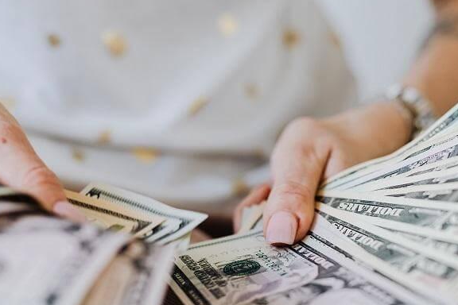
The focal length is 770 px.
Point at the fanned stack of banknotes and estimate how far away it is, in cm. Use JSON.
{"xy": [393, 243], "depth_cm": 40.9}
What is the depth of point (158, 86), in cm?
56.2
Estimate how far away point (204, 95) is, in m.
0.56
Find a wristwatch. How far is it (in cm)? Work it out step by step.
Location: (412, 106)
Endpoints: (394, 84), (428, 125)
Size in the image = sqrt((428 - 394)**2 + (125 - 84)**2) = 53 px
Physical size ~ 3.9 cm
Distance from the camera = focal length * physical size / size in the image = 770 * 3.9 / 53 = 56.7 cm
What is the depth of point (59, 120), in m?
0.52
